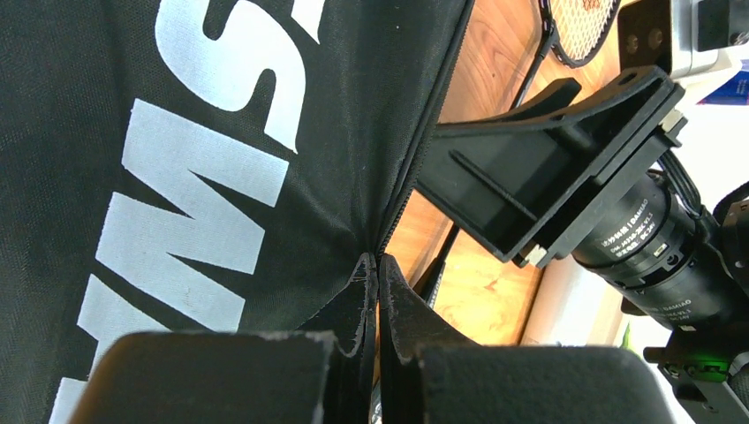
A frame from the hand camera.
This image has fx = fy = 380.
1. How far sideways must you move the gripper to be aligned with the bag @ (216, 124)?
6.5 cm left.
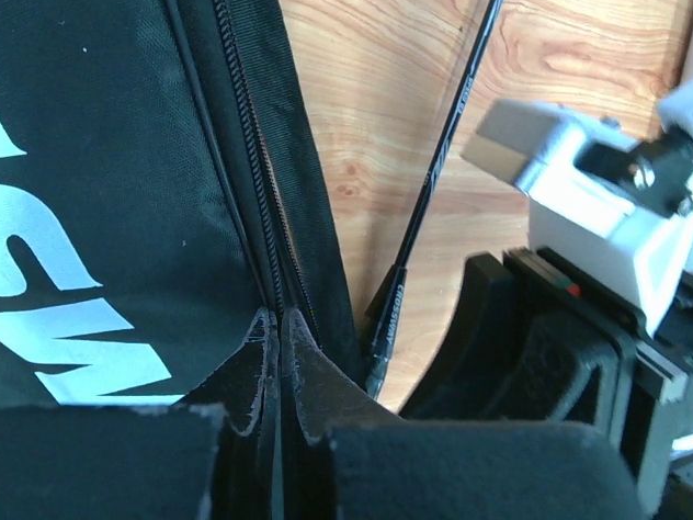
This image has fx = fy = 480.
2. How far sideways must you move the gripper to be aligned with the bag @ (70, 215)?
8.1 cm left.
